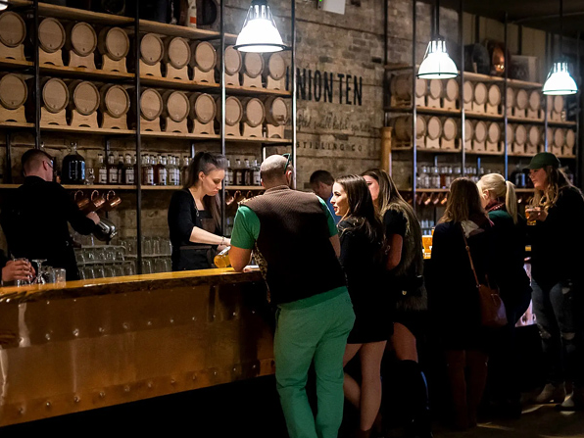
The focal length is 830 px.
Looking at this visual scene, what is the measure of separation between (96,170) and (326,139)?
2773mm

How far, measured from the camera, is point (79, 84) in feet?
19.7

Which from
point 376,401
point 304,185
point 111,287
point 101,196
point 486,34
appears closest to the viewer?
point 111,287

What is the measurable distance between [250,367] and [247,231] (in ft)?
2.60

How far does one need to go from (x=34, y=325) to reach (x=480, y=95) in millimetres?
7156

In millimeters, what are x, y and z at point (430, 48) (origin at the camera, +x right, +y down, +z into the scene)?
(1083, -1332, 6463)

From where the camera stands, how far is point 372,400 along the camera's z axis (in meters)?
4.31

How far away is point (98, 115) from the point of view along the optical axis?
6266 mm

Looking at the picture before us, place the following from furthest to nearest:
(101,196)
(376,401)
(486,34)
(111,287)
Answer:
(486,34) → (101,196) → (376,401) → (111,287)

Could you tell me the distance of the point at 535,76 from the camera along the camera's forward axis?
10338mm

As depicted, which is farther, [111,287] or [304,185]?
[304,185]

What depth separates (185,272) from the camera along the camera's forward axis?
162 inches

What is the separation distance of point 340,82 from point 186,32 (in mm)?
2159

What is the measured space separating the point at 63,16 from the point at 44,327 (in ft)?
11.0

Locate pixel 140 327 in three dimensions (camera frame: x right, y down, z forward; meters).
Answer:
(-0.66, 0.47, 3.61)

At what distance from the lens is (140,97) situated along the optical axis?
20.8ft

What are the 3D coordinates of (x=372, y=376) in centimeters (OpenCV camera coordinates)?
(42, 82, 429)

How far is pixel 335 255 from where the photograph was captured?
3.85 meters

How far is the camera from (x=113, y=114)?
6.23 meters

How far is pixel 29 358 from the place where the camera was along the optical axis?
3.25 metres

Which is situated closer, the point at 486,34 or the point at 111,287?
the point at 111,287

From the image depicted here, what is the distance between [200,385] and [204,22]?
3786 mm

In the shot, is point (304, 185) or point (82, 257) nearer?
point (82, 257)
